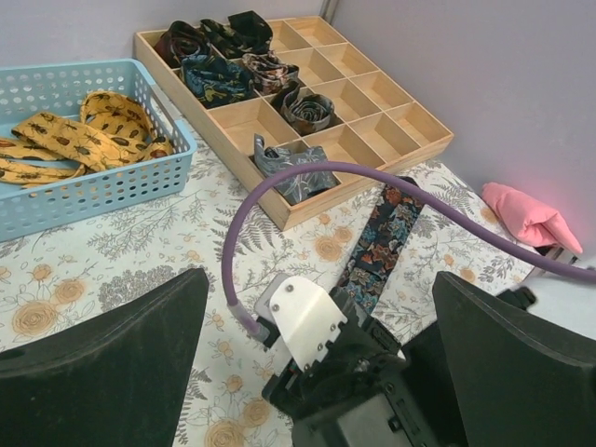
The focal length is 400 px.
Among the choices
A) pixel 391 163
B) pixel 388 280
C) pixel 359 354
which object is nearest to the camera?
pixel 359 354

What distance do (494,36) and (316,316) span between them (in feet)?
2.208

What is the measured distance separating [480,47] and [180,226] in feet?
2.096

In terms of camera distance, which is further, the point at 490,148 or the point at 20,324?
the point at 490,148

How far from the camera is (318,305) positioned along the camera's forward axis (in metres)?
0.320

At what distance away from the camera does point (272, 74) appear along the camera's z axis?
72.1 cm

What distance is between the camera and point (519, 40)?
0.685 metres

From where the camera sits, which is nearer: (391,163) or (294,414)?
(294,414)

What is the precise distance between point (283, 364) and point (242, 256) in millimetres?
156

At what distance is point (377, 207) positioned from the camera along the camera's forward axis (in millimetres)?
680

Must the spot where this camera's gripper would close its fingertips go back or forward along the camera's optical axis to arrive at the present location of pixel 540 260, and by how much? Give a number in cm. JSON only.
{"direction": "forward", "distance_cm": 7.1}

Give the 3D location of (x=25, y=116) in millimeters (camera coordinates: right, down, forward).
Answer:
(-378, -148, 583)

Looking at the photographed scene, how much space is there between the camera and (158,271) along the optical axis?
50.8 centimetres

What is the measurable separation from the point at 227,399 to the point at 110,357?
0.391 meters

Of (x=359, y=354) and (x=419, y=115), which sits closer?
(x=359, y=354)

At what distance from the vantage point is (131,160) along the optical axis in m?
0.568

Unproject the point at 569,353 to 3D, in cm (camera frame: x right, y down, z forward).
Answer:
(5.0, 2.4, 7.0)

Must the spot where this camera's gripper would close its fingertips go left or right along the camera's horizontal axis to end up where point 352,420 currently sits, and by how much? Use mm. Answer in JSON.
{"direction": "right", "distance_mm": 22}

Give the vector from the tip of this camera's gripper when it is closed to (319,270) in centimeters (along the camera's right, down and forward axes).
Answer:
(2.3, 4.7, 42.4)

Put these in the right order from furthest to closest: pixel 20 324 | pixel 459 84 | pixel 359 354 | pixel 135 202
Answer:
1. pixel 459 84
2. pixel 135 202
3. pixel 20 324
4. pixel 359 354

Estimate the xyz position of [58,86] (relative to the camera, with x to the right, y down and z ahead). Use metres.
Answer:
(-0.331, -0.190, 0.578)

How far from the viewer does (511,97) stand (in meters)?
0.729

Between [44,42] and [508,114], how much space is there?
80.5 centimetres

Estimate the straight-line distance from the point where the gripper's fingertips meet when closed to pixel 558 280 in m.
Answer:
0.152

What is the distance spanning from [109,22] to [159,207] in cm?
34.8

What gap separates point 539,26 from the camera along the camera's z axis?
653 mm

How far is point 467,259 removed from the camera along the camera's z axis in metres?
0.667
